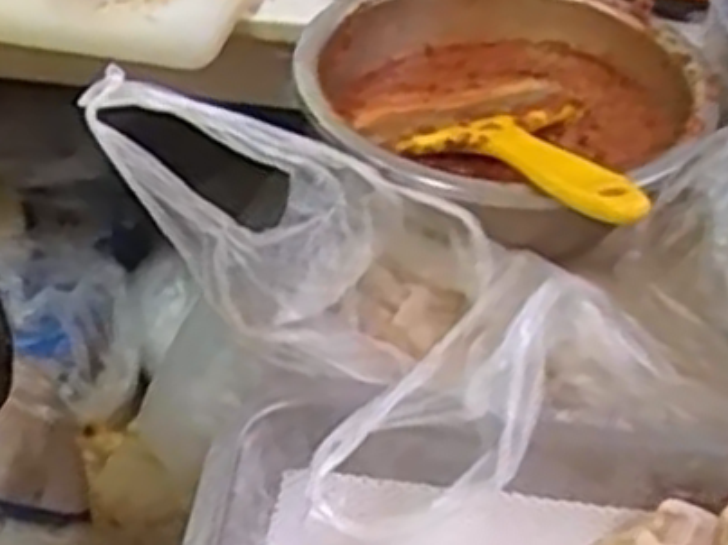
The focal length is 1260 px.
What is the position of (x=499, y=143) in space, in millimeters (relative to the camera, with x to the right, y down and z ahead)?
(60, -57, 557)

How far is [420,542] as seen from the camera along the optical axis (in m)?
0.47

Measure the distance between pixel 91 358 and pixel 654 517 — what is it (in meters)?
0.73

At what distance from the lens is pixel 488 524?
47.5cm

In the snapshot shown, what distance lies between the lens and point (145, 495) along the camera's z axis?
3.752 feet

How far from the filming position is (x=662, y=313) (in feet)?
1.71

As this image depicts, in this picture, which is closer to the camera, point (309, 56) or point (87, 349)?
point (309, 56)

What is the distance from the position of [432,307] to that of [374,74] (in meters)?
0.16

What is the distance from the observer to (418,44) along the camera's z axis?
0.66m

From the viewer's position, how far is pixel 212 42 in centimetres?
67.4

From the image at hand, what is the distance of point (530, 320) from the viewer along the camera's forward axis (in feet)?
1.52

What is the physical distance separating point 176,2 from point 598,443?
1.169ft

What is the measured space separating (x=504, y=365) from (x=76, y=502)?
0.83 metres

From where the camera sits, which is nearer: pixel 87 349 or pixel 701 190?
pixel 701 190

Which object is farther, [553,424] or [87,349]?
[87,349]

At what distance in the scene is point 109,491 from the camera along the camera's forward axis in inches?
45.55

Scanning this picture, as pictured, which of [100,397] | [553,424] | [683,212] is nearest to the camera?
[553,424]

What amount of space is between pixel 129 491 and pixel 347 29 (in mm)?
639

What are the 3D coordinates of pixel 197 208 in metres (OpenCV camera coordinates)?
(-0.064, -0.025, 0.485)

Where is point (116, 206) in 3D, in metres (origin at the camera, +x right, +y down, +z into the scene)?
(-0.236, -0.063, 1.195)

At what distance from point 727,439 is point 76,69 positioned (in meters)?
0.40

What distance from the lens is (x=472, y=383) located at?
460 millimetres

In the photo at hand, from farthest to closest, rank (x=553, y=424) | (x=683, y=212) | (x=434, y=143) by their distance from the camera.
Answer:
(x=434, y=143)
(x=683, y=212)
(x=553, y=424)
